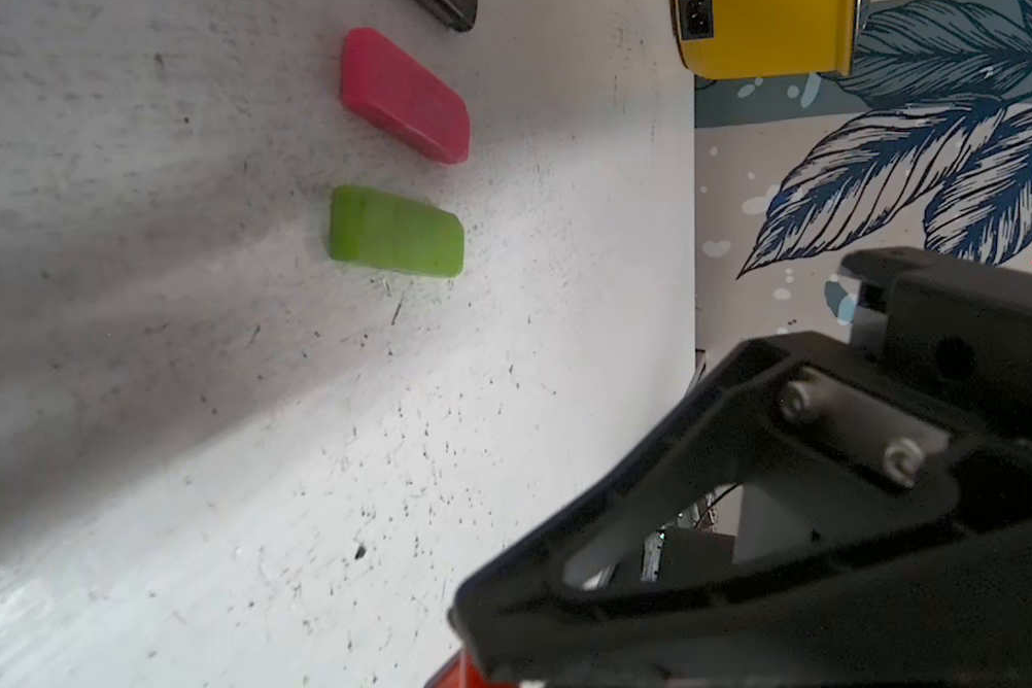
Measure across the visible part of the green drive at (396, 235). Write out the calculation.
Real size ≈ 1.9 cm
Edges: (390, 271), (404, 197)
Size in pixels = √((404 − 390)² + (271 − 197)²) = 75 px
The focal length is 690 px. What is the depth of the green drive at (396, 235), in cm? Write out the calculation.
Distance from the camera = focal length × real size / size in pixels = 690 × 1.9 / 75 = 17.5 cm
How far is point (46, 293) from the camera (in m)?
0.111
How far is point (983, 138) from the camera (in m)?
0.575
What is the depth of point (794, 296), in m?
0.685
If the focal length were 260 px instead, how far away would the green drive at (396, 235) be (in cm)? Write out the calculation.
Distance from the camera = focal length × real size / size in pixels = 260 × 1.9 / 75 = 6.6 cm
